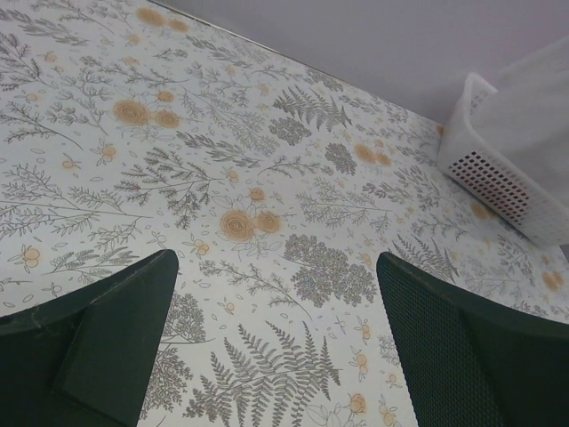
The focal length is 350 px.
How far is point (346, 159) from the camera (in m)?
0.544
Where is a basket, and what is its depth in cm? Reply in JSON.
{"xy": [467, 159], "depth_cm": 60.3}
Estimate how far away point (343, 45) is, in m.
0.653
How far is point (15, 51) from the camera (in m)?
0.376
